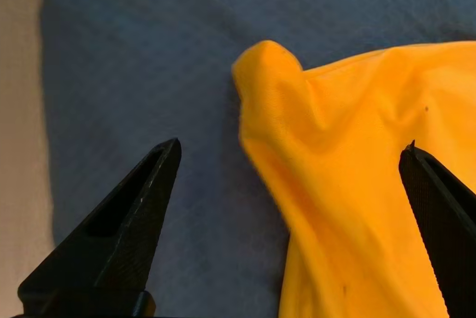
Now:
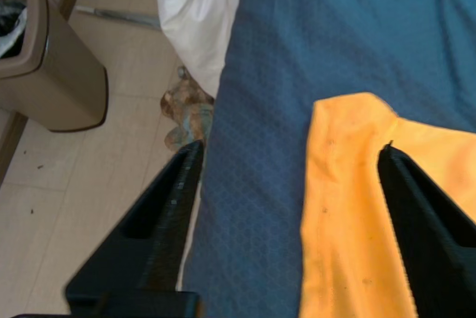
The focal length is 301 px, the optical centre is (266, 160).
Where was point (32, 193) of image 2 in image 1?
out of view
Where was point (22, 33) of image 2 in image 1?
out of view
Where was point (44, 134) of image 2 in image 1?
out of view
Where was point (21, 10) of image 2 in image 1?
out of view
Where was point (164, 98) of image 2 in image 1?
out of view
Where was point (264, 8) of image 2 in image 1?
out of view
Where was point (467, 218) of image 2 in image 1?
on the gripper
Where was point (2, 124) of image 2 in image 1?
out of view
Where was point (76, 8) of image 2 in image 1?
out of view
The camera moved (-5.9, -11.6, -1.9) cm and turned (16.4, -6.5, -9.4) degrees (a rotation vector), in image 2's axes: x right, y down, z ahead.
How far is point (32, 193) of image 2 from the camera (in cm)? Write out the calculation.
Same point in image 1: out of view, so can't triangulate
Depth ~ 86.8 cm
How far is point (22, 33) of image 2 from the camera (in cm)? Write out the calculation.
Same point in image 1: out of view, so can't triangulate
Depth ~ 66.0 cm
